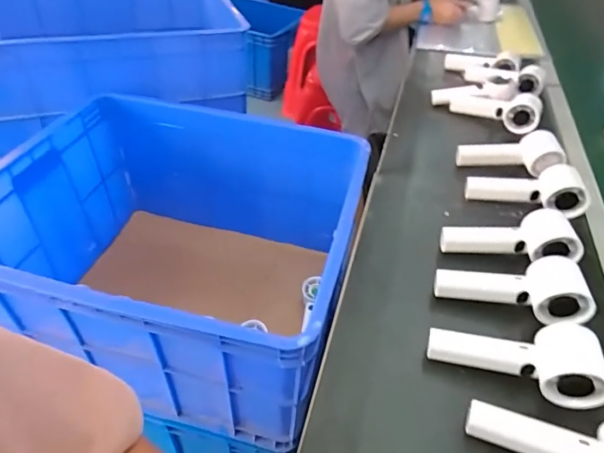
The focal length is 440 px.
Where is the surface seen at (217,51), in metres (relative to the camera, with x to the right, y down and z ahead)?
(-0.197, -0.410, 1.017)

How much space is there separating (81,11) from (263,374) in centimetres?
129.4

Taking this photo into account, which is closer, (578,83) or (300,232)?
(300,232)

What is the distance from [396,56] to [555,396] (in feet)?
3.882

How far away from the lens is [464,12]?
4.212 ft

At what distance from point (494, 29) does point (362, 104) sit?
0.462 m

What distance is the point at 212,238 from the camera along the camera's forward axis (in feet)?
3.698

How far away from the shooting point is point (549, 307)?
0.472 m

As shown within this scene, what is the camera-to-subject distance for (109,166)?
104.7 cm

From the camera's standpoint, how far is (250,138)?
946mm

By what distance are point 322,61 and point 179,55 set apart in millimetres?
680

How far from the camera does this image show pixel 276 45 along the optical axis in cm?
244.5

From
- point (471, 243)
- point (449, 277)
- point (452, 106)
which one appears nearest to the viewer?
point (449, 277)

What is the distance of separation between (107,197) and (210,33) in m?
0.455

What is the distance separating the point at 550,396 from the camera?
1.346 ft

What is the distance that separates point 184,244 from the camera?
1110 mm

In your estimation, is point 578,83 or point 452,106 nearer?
point 452,106

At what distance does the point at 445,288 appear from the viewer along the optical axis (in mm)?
491

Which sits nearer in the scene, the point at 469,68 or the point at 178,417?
the point at 178,417

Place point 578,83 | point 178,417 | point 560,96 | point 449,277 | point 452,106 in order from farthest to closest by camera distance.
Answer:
point 578,83, point 560,96, point 452,106, point 178,417, point 449,277

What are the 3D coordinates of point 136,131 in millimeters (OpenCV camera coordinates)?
(-373, -214, 985)

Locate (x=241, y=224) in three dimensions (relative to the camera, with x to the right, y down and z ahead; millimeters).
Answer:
(-157, -5, 1123)

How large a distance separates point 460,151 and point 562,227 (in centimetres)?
22.9
